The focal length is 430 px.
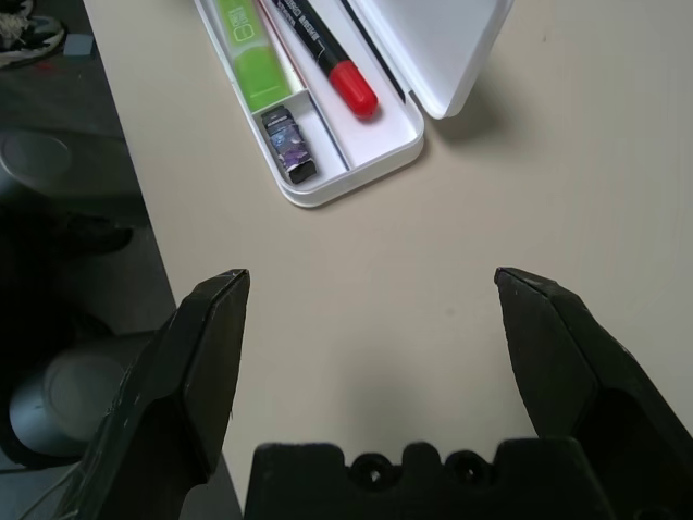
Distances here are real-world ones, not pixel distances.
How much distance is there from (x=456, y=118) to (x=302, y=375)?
166 millimetres

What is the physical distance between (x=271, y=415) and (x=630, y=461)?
162 mm

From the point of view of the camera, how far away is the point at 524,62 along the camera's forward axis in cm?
25.2

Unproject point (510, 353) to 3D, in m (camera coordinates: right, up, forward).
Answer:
(0.043, -0.024, 0.113)

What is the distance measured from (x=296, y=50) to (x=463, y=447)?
24.1 centimetres

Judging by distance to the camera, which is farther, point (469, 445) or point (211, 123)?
point (211, 123)

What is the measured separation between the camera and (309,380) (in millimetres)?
208

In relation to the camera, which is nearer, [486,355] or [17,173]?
[486,355]

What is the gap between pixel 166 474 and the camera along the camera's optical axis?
75 mm

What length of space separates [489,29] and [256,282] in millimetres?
158

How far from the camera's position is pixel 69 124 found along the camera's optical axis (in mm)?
1155

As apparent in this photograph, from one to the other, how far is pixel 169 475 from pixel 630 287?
0.213 metres

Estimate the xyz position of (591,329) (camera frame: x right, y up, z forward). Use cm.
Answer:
(5.0, -1.4, 8.8)

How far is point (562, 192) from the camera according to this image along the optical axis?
223 mm

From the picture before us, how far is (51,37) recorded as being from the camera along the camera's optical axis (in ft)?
3.933

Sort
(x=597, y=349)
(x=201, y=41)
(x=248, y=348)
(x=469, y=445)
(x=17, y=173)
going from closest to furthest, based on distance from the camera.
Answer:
1. (x=597, y=349)
2. (x=469, y=445)
3. (x=248, y=348)
4. (x=201, y=41)
5. (x=17, y=173)

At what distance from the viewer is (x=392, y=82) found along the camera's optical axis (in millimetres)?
248

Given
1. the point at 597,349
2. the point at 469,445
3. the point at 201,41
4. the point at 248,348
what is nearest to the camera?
the point at 597,349

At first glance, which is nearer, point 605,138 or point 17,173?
point 605,138

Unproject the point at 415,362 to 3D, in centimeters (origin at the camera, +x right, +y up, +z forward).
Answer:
(3.3, -4.9, 20.6)

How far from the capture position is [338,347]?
0.212 meters

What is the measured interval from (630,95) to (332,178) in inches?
6.66

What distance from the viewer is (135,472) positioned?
66 mm
